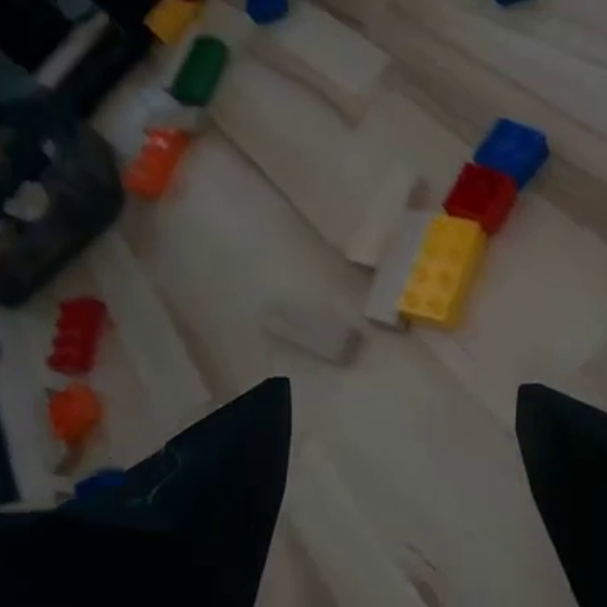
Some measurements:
Could you tell me how long the yellow brick @ [452, 241] is in the real world in centimetres? Digits only.
6.6
From the camera's point of view, which is nearer: the yellow brick @ [452, 241] or the green brick @ [206, 59]?
yellow brick
Before I do anything, I need to know how wide the blue brick @ [513, 150] is. Report lengths in centimetres. Digits only.
3.7
I'd like the distance from the camera to the blue brick @ [513, 150]. Report lengths in centimetres. Digits only.
32.6
